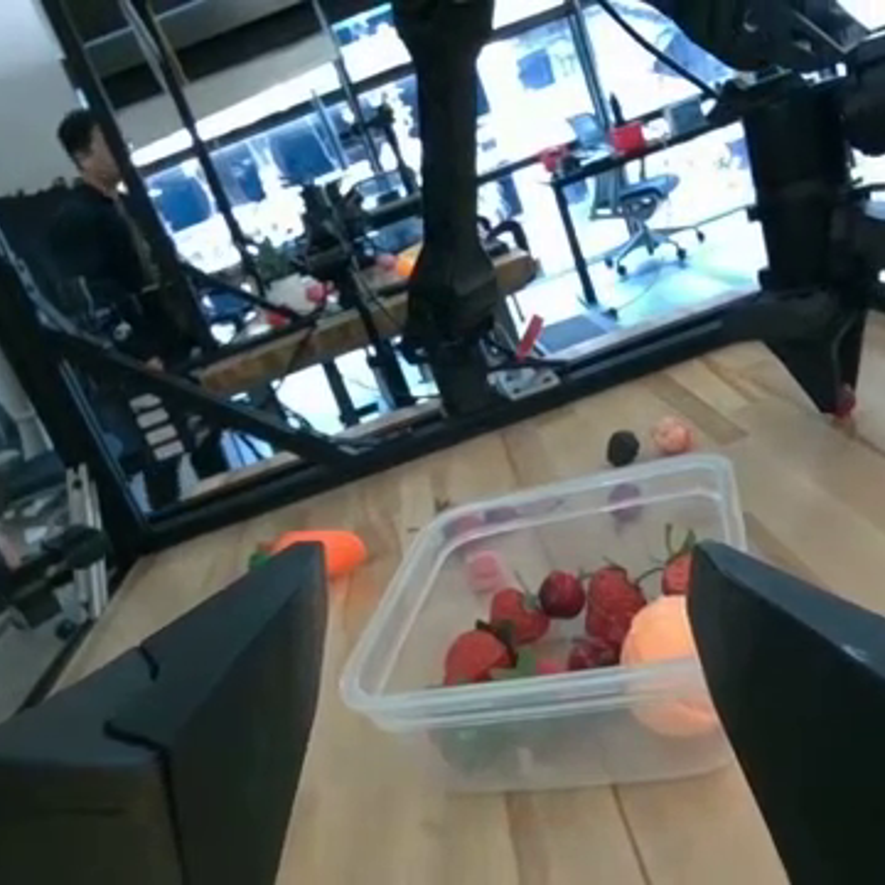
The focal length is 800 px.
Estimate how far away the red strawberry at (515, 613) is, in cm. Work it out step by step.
True size ~ 3.1 cm
Edge pixels: (494, 596), (542, 634)
Apparent size = sqrt((542 - 494)**2 + (634 - 596)**2) = 61 px
Distance from the camera = focal length * true size / apparent size = 800 * 3.1 / 61 = 40.7 cm
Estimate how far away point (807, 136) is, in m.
0.470
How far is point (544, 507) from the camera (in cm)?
43.0
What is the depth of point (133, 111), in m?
3.989
